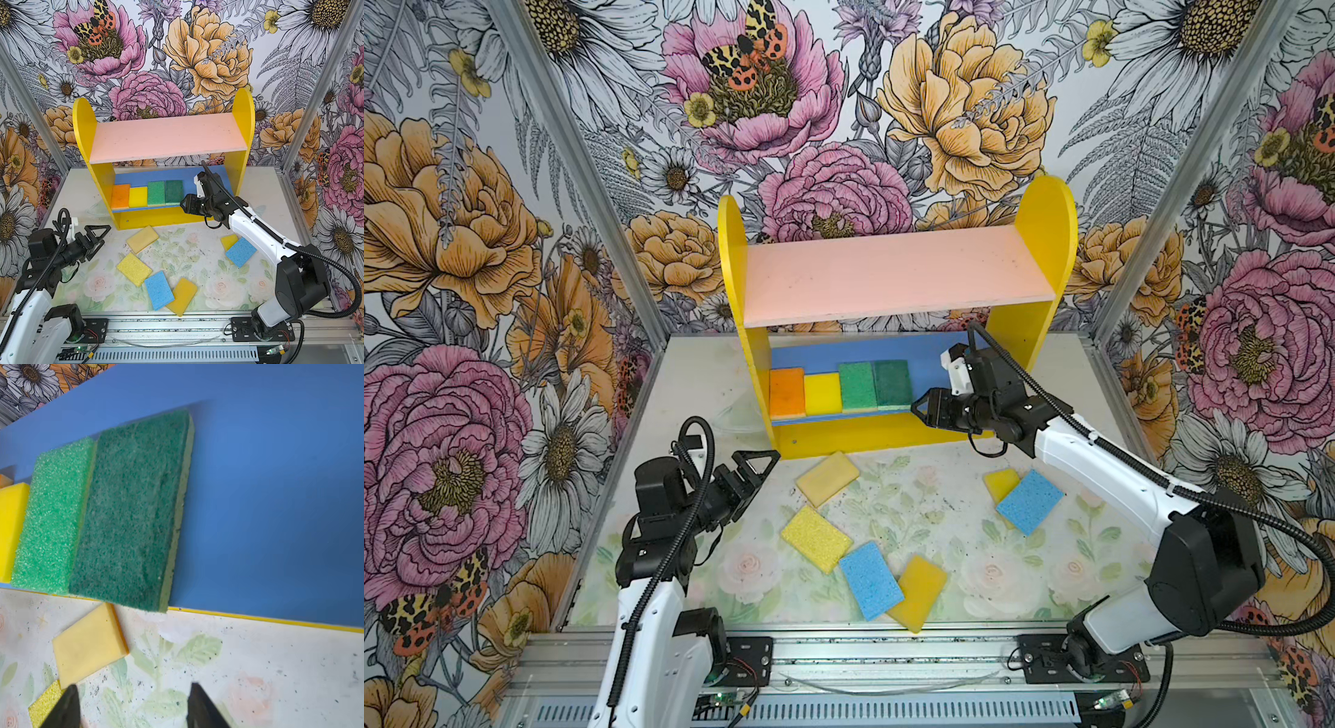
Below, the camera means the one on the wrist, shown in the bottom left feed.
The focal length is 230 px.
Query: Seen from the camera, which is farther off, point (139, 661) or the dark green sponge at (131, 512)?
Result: That would be point (139, 661).
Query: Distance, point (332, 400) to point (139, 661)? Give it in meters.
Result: approx 0.284m
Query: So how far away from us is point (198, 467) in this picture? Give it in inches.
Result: About 6.0in.
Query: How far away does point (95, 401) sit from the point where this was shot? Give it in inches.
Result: Roughly 8.5in.
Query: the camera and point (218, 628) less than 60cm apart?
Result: Yes
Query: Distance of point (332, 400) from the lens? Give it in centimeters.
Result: I'd say 13.3cm.
